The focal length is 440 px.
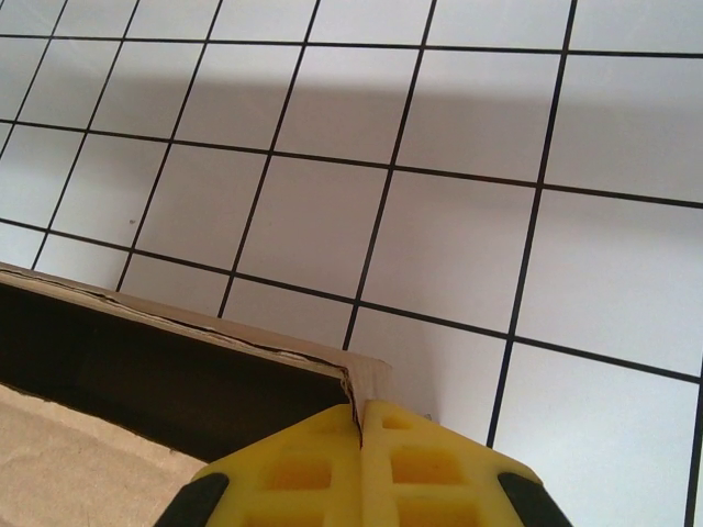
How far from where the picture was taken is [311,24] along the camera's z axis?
365 mm

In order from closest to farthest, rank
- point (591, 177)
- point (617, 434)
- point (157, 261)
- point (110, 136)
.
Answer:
point (617, 434) < point (591, 177) < point (157, 261) < point (110, 136)

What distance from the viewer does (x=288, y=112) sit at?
1.138 feet

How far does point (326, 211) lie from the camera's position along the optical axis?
1.039 ft

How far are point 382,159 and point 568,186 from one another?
125 mm

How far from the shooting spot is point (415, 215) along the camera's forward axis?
29.7cm

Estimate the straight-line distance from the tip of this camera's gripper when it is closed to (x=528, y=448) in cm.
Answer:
19.4

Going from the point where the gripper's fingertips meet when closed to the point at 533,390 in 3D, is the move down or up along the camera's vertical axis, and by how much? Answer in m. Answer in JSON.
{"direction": "down", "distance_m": 0.037}

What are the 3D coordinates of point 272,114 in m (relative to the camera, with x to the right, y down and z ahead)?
(-0.063, -0.124, 0.351)

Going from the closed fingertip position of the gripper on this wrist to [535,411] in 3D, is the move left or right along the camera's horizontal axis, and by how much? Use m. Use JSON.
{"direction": "right", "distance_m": 0.104}

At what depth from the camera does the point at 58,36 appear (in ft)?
1.480

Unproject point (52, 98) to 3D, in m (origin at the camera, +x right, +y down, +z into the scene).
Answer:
(-0.300, -0.170, 0.431)

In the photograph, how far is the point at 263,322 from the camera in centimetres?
30.9

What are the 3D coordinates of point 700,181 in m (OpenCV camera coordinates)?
(0.206, -0.051, 0.254)

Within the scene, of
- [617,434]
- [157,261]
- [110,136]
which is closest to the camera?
[617,434]

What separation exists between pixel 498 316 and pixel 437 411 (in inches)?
2.70

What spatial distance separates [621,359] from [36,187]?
496mm

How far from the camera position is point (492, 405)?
0.840 ft

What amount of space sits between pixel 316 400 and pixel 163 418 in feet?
0.396

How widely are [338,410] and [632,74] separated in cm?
31.0

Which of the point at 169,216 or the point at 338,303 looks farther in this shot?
the point at 169,216

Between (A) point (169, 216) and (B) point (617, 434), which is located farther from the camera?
(A) point (169, 216)

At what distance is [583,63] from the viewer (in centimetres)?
29.0

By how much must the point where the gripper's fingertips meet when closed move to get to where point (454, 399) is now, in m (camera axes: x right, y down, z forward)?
(0.060, 0.045, 0.170)

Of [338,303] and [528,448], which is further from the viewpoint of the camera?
[338,303]

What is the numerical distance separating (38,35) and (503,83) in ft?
1.589

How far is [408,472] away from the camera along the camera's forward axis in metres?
0.071
